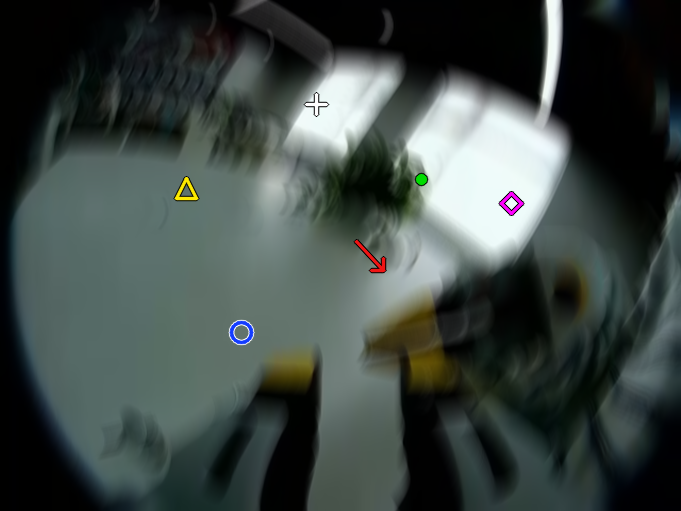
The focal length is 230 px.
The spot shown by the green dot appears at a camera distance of seven hundred fifty-eight millimetres.
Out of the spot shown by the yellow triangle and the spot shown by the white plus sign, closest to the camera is the spot shown by the yellow triangle.
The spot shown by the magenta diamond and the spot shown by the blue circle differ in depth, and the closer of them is the spot shown by the blue circle.
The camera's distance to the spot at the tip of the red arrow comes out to six hundred ninety-six millimetres.
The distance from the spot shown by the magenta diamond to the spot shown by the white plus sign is three thousand four hundred twenty-four millimetres.
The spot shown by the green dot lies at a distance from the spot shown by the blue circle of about seven hundred forty-six millimetres.
